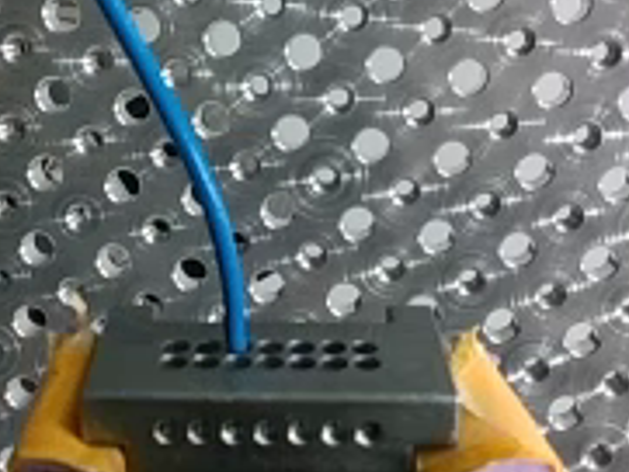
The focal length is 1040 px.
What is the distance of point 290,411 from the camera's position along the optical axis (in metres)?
0.114

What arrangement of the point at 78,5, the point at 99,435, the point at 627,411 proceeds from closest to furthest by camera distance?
the point at 99,435
the point at 78,5
the point at 627,411

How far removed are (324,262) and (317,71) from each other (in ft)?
0.159

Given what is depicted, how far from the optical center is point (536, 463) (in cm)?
11.5

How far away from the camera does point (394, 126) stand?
0.257m

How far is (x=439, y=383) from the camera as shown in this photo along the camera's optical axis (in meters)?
0.117

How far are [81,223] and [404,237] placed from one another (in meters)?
0.082

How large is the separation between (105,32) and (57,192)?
0.042m

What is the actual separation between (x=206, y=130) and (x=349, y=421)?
0.153m

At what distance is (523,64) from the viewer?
0.253m

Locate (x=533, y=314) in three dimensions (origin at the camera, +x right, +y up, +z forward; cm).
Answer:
(5.5, -2.0, 26.7)

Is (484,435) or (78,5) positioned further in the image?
(78,5)

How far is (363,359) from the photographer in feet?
0.395

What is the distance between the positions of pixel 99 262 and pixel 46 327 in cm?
2.3

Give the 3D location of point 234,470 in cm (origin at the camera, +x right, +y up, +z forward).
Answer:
(-0.9, -2.6, 11.7)

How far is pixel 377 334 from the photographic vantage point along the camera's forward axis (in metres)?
0.124

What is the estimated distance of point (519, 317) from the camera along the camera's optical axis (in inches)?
10.53

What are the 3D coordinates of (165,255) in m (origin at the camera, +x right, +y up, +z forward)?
(-0.038, -0.005, 0.266)

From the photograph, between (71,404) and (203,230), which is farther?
(203,230)

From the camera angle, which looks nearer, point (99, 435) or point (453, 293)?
point (99, 435)

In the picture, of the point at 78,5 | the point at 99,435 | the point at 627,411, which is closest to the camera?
the point at 99,435

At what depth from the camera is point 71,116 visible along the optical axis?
0.258 m

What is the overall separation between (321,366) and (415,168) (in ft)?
0.480
